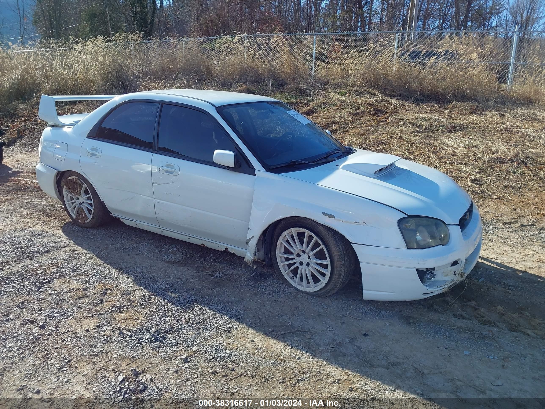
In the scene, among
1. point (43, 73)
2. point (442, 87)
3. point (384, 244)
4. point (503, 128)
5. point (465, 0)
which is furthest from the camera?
point (465, 0)

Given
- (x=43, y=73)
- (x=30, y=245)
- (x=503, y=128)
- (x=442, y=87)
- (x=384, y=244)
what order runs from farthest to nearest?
(x=43, y=73) > (x=442, y=87) > (x=503, y=128) > (x=30, y=245) > (x=384, y=244)

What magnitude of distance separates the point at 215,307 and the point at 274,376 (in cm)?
97

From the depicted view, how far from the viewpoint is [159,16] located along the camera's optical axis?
27.4m

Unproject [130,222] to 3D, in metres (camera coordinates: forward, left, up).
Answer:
(4.89, 1.57, -0.20)

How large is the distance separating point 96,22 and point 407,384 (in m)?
27.9

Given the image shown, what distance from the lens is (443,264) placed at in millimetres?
3424

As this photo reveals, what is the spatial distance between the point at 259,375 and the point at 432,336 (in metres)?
1.34

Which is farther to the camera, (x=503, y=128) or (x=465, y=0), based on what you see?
(x=465, y=0)

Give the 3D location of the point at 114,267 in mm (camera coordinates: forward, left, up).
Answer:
(4367, 1550, -617)

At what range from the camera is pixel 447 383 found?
2.81 m

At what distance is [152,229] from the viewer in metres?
4.72

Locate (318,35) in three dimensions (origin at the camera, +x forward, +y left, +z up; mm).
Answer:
(13242, -1386, 5041)

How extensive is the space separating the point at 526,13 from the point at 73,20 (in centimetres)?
3551

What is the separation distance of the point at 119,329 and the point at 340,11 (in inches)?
991

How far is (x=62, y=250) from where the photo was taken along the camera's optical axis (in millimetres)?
4719

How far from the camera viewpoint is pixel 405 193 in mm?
3682

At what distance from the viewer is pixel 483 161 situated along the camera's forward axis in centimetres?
766

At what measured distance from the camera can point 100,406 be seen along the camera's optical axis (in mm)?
2615

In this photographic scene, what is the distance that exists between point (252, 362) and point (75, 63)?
45.2 feet

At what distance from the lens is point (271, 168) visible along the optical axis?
155 inches

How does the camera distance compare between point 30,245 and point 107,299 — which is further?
point 30,245
